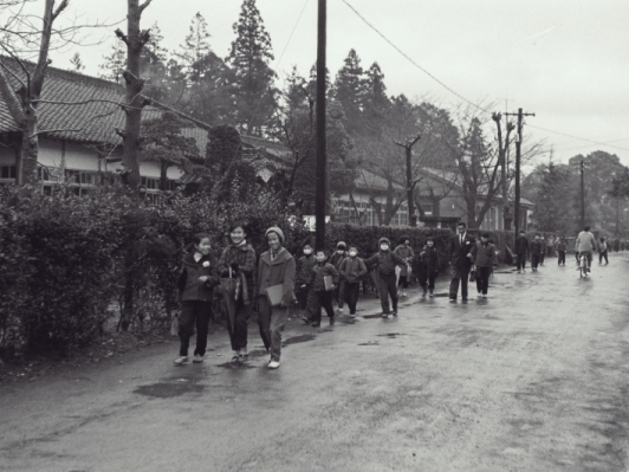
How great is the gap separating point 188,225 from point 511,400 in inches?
252

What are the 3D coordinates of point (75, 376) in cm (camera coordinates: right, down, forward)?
(-276, 162, 827)

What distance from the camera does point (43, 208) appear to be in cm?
861

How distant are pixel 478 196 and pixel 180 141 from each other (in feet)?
113

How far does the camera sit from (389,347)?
10416mm

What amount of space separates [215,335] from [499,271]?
22.1 m

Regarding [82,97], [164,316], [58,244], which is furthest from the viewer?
[82,97]

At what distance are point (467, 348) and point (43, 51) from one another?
28.4ft

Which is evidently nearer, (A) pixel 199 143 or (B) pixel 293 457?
(B) pixel 293 457

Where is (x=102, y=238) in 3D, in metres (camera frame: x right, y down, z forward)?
(-2.80, 0.03, 9.48)

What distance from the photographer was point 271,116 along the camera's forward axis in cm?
5289

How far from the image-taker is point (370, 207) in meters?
46.3

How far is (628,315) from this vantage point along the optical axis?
1491cm

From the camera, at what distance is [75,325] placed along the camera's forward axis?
908 cm

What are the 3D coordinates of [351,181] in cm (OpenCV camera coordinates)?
(191, -279, 3657)

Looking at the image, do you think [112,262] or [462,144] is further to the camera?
[462,144]

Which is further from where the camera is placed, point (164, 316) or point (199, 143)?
point (199, 143)

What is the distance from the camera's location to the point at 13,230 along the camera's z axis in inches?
314

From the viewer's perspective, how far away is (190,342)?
11011 millimetres

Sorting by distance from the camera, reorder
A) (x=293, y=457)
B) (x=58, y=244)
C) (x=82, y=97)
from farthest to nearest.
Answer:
1. (x=82, y=97)
2. (x=58, y=244)
3. (x=293, y=457)

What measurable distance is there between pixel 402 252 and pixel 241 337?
1036 cm

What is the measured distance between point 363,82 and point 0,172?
4830 cm

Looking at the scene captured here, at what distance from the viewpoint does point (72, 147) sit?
24377 millimetres
